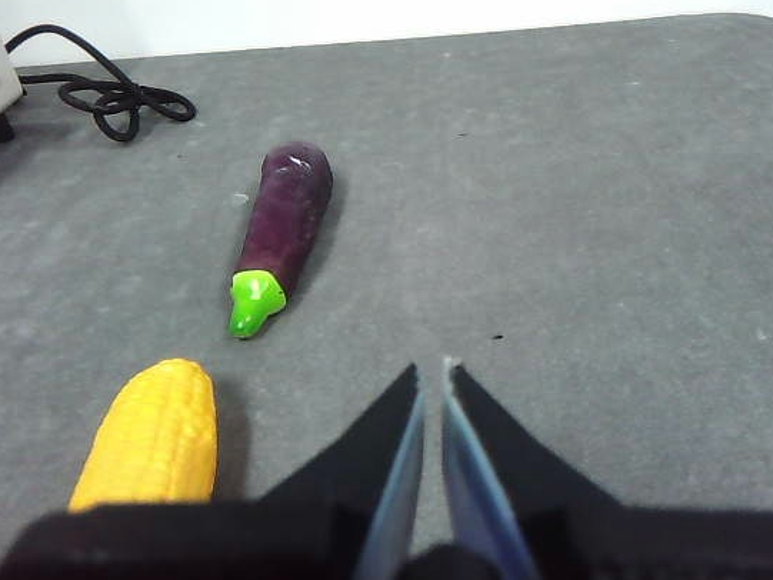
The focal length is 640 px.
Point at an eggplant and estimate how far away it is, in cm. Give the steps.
Position in the image: (296, 177)
Endpoints: (245, 233), (310, 250)
Size in pixels = √((310 - 245)² + (250 - 233)²) = 67 px
Real size ≈ 3.6 cm
Depth = focal length × real size / size in pixels = 640 × 3.6 / 67 = 34.4 cm
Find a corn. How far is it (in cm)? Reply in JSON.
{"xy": [153, 449], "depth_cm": 21.7}
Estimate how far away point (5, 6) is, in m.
0.679
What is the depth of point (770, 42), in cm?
66.1
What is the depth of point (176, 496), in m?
0.207
